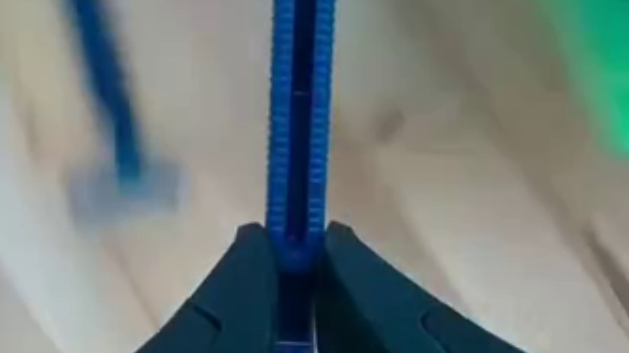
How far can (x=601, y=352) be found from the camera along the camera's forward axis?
192 millimetres

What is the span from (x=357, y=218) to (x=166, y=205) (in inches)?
2.60

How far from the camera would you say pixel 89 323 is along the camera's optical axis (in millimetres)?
224

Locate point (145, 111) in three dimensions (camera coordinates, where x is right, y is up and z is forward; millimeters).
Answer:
(-58, 22, 202)

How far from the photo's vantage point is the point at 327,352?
0.090 m

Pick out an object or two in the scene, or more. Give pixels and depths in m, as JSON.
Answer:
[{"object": "thin blue stick", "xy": [305, 47], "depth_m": 0.097}]

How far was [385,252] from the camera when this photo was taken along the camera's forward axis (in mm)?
198

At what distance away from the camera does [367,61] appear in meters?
0.187

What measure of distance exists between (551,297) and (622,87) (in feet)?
0.211

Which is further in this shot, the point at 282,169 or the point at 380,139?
the point at 380,139

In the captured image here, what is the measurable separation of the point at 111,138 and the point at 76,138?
1.4cm

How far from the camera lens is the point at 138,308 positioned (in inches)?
8.60

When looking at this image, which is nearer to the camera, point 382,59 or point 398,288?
point 398,288

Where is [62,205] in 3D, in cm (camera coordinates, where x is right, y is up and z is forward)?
(-9.3, -1.1, 21.6)

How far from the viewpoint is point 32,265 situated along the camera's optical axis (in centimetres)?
22.3

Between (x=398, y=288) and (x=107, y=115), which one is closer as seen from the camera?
(x=398, y=288)

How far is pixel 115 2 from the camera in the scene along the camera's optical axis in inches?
7.73

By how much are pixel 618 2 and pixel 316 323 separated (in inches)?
5.12
